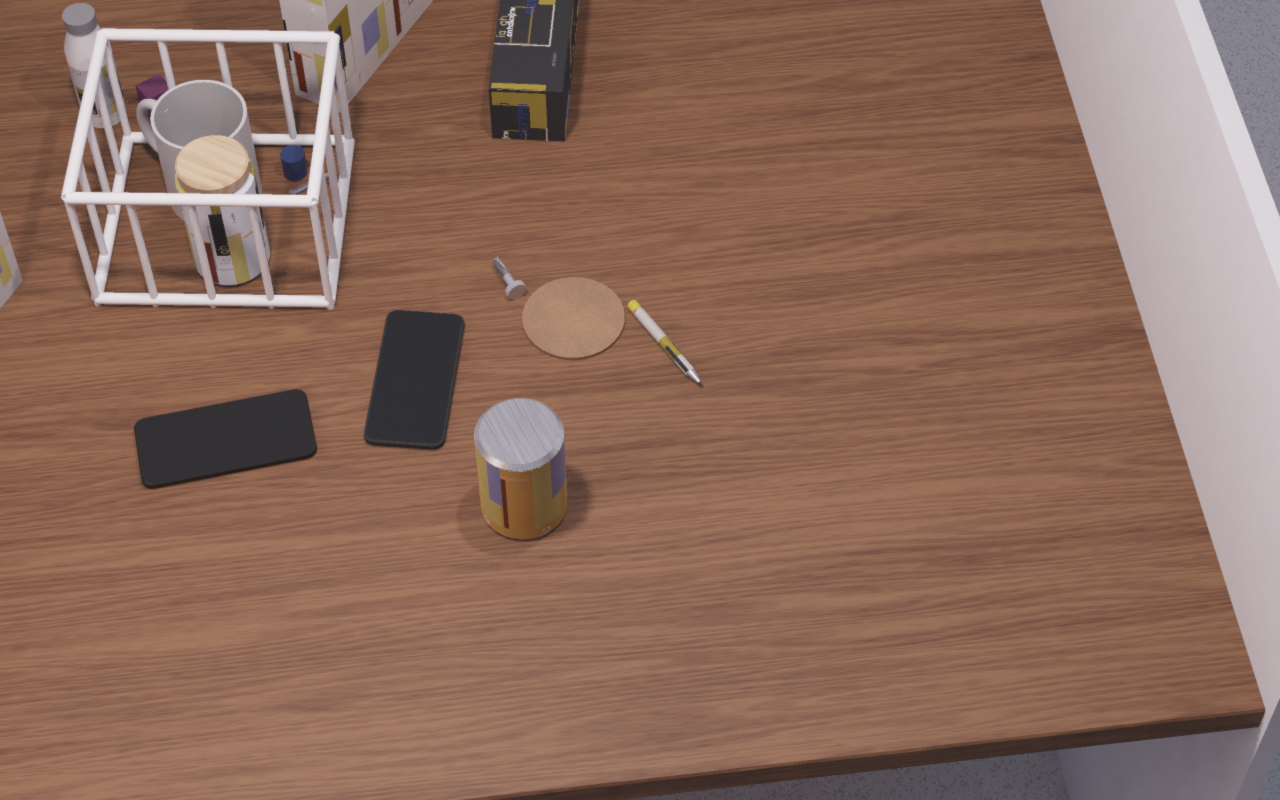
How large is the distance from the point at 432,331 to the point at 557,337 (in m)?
0.113

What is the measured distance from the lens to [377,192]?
2.261 meters

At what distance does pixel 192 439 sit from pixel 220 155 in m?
0.252

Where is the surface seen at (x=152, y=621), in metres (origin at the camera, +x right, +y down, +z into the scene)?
(-0.405, 0.184, 1.982)

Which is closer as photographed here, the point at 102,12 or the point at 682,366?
the point at 682,366

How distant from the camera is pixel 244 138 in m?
2.178

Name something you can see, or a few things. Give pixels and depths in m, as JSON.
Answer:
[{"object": "can", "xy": [521, 468], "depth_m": 1.942}, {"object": "cylinder", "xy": [293, 162], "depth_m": 2.248}]

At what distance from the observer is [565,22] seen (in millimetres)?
2295

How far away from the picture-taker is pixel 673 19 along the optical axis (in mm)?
2396

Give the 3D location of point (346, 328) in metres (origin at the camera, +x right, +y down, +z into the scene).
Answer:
(-0.266, -0.065, 2.164)

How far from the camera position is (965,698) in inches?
76.31

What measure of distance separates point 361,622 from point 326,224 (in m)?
0.389

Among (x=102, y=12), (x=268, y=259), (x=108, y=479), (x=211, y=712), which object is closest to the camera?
(x=211, y=712)

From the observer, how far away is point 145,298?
2.170 meters

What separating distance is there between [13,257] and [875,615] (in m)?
0.844

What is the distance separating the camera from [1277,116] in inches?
127.58

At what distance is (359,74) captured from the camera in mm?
2324
